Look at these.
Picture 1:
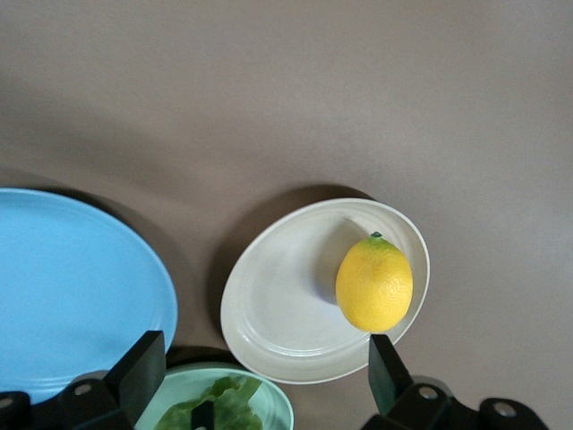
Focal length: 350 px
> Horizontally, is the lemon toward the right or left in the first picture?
right
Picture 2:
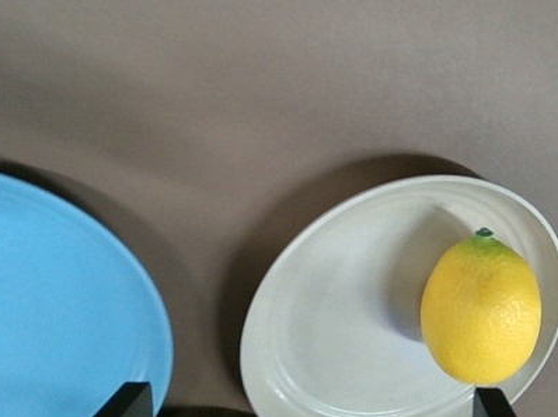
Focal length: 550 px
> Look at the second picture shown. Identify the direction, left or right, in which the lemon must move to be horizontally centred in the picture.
left
